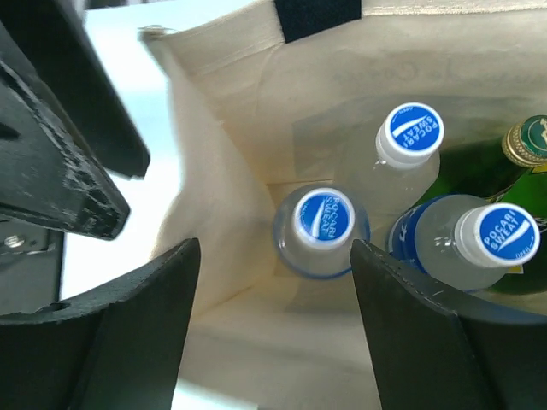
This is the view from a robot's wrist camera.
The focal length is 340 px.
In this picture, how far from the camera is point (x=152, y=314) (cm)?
9.5

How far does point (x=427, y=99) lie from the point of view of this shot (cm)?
21.2

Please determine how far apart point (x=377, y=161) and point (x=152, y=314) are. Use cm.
14.3

